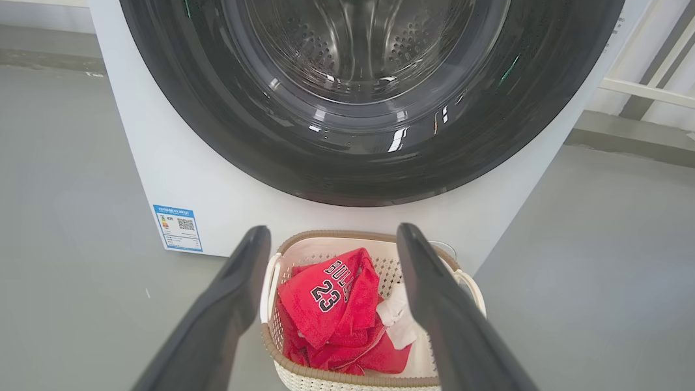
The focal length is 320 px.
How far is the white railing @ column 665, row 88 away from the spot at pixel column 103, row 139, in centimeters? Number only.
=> 201.6
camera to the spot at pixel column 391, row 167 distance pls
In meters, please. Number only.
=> 0.423
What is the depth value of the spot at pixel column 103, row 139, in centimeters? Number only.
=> 86.4
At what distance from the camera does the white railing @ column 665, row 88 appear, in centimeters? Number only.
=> 124.9
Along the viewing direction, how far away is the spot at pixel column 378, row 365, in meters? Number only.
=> 0.458
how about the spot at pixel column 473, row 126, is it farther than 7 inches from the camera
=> yes
